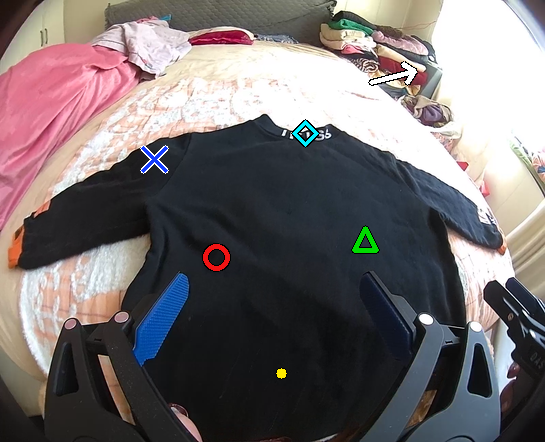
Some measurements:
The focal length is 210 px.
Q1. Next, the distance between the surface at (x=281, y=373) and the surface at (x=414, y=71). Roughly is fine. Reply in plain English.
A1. About 81 in.

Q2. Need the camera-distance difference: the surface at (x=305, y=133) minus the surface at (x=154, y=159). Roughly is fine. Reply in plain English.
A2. by 3 in

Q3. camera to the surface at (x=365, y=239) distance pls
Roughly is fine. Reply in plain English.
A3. The depth is 9 in.

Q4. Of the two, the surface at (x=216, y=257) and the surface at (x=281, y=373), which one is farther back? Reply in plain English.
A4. Farther: the surface at (x=216, y=257)

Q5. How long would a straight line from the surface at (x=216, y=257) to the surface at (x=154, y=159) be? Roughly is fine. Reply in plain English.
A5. My estimate is 7 in.

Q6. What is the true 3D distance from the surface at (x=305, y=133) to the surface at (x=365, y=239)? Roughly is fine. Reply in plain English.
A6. Somewhere around 8 in.

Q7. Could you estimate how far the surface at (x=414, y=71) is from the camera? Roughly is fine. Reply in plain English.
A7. Estimated at 45 in.

